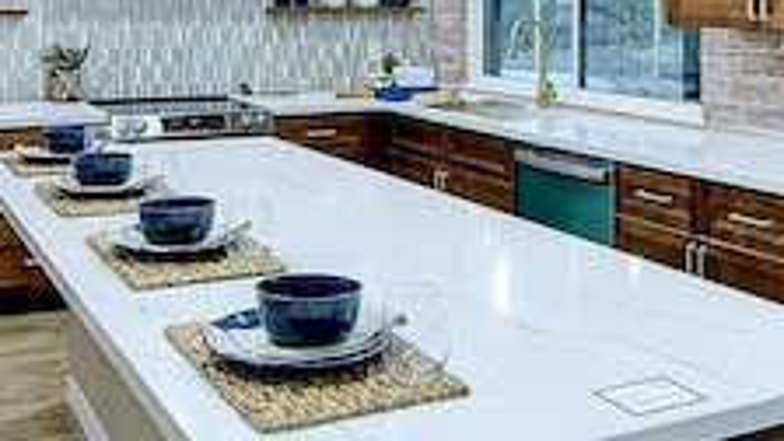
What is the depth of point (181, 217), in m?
2.215
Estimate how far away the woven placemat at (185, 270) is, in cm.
214.8
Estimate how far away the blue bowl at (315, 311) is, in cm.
155.4
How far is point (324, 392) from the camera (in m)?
1.478
